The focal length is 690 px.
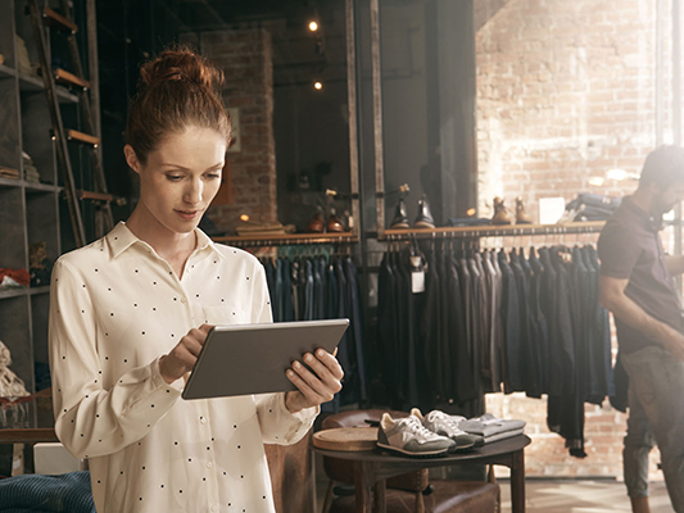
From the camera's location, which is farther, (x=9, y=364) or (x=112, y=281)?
(x=9, y=364)

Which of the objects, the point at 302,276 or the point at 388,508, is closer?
the point at 388,508

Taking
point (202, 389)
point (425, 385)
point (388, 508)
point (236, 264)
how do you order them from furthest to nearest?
point (425, 385), point (388, 508), point (236, 264), point (202, 389)

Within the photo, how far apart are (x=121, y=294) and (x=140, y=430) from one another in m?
0.25

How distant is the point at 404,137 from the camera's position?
15.0 ft

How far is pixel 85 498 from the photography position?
66.4 inches

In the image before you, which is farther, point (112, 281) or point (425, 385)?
point (425, 385)

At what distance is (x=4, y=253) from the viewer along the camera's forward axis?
3892 mm

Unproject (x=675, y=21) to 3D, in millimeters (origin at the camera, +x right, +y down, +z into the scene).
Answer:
(1846, -1303, 3769)

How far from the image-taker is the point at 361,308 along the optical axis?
4.19 meters

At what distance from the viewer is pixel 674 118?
375cm

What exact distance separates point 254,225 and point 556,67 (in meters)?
2.14

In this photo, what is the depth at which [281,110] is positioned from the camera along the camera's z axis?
4.71 metres

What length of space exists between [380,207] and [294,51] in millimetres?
1231

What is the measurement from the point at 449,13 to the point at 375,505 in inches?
125

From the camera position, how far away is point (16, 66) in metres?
3.84

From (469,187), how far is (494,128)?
41 cm

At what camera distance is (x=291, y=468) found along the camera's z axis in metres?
2.88

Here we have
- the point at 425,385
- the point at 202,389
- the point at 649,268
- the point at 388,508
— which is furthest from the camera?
the point at 425,385

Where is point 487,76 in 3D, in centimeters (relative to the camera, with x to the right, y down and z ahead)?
(92, -115, 436)

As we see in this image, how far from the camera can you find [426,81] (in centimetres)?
455

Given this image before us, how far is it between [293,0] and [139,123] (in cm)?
377

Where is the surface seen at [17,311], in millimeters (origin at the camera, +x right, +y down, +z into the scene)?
(-1813, 305, 3897)
